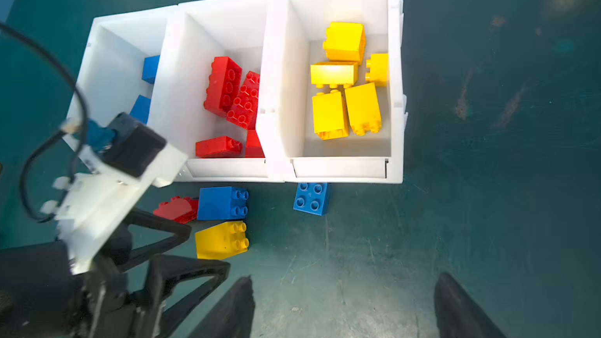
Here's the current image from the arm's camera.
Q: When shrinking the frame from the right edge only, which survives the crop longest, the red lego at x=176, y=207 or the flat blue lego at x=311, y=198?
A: The red lego.
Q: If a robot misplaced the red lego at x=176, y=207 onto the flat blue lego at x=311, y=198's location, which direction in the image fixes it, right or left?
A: Left.
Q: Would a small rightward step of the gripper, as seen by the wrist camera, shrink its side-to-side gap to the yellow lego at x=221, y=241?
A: No.
